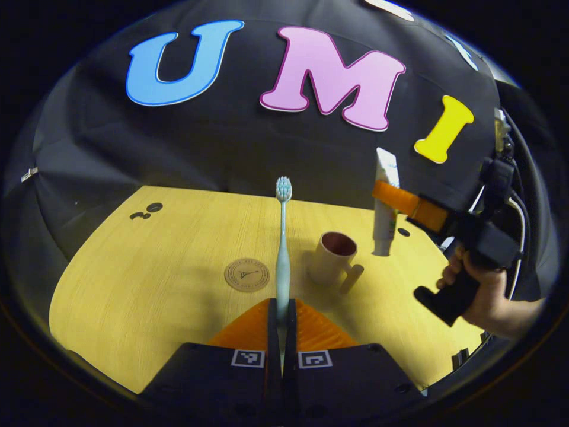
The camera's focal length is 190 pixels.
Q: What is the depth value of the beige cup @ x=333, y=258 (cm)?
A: That's 31.8 centimeters.
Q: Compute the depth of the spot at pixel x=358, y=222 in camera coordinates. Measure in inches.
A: It's 25.7 inches away.
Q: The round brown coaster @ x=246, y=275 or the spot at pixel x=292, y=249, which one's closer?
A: The round brown coaster @ x=246, y=275 sits closer.
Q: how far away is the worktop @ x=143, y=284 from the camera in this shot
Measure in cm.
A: 27.2 centimeters.
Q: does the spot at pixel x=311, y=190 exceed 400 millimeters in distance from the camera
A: yes
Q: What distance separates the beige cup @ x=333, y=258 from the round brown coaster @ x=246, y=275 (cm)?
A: They're about 17.6 centimeters apart.
